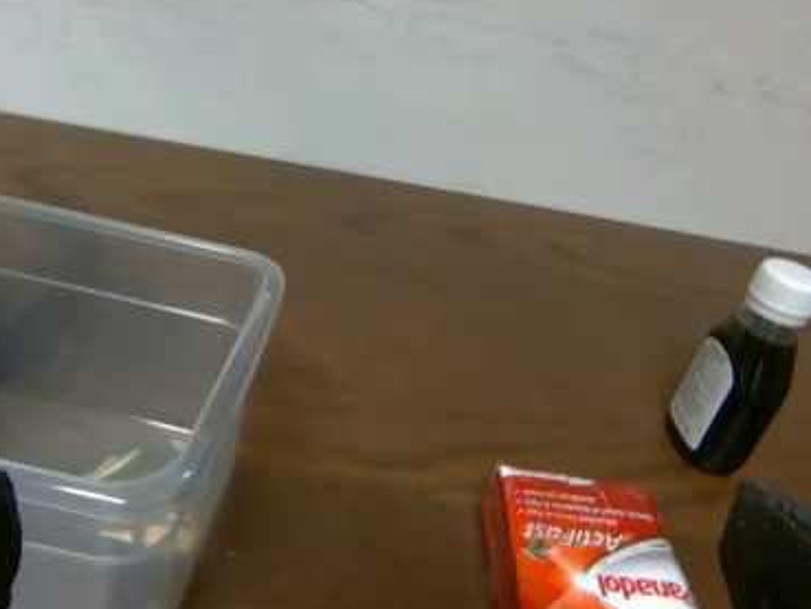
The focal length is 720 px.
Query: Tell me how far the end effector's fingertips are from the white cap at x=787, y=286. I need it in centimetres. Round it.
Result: 30cm
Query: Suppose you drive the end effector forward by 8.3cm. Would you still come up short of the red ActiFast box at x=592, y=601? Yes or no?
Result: Yes
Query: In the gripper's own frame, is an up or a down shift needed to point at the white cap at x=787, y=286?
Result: Down
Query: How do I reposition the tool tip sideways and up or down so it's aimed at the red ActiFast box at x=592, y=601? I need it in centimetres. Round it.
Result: 8cm right, then 14cm down
